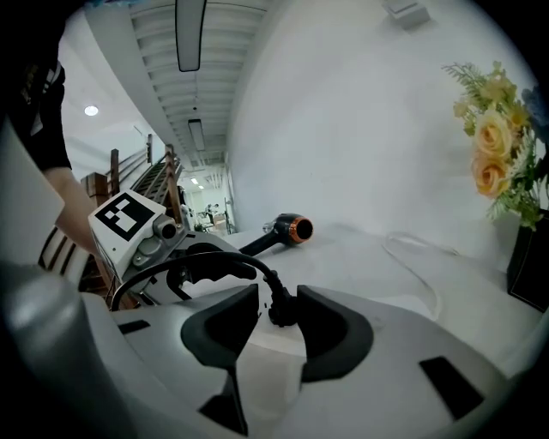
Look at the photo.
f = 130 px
Looking through the camera, the spot at pixel [273, 152] is about 82.2 cm away.
The estimated depth of the spot at pixel [264, 246] from the camera is 33.6 cm.
The distance from the camera to the spot at pixel [277, 197] is 91.3 cm.
In camera coordinates, the spot at pixel [171, 125] has a depth of 183.4 cm.
Between the spot at pixel [297, 113] and the spot at pixel [392, 273], the nearer to the camera turns out to be the spot at pixel [392, 273].
The camera is separated from the spot at pixel [280, 251] by 34.7 cm.
